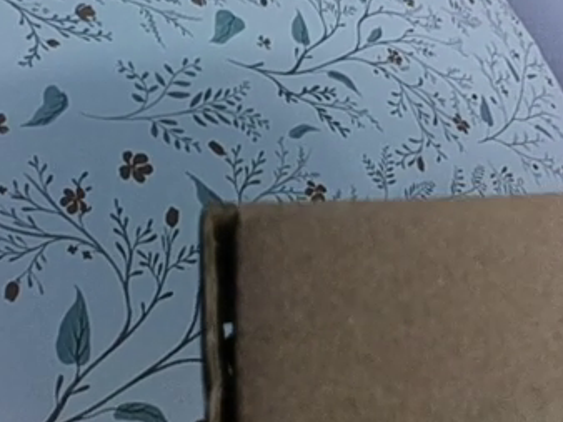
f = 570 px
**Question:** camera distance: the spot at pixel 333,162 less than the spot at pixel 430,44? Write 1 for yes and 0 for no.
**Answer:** 1

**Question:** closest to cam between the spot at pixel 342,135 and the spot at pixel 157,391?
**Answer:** spot at pixel 157,391

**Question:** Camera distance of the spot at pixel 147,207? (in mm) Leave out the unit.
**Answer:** 255

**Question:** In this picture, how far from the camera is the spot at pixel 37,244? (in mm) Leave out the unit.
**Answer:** 219

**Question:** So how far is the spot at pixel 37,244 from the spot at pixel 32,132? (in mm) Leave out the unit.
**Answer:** 53

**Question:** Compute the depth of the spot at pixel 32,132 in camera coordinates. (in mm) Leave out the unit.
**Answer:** 236

